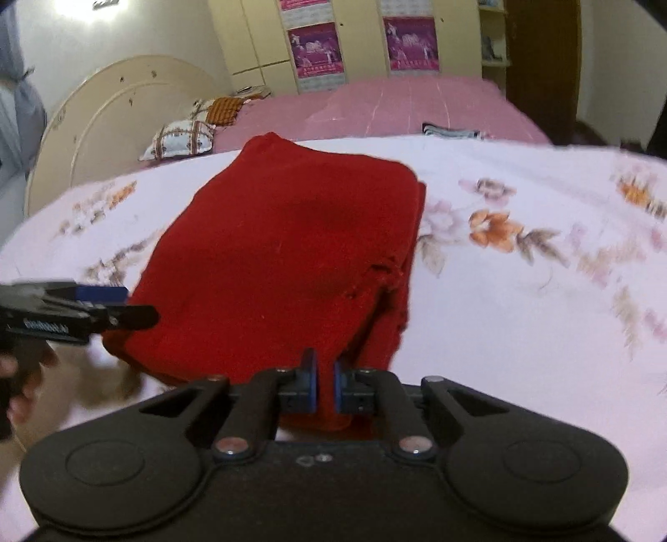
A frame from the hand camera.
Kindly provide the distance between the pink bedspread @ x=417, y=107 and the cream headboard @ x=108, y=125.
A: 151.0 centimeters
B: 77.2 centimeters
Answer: A
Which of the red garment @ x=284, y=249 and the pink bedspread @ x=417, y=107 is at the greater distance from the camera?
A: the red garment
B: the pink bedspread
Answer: B
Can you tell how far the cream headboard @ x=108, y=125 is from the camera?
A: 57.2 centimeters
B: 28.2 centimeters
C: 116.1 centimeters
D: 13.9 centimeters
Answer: C
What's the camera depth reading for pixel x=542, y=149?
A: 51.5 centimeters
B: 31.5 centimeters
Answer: B
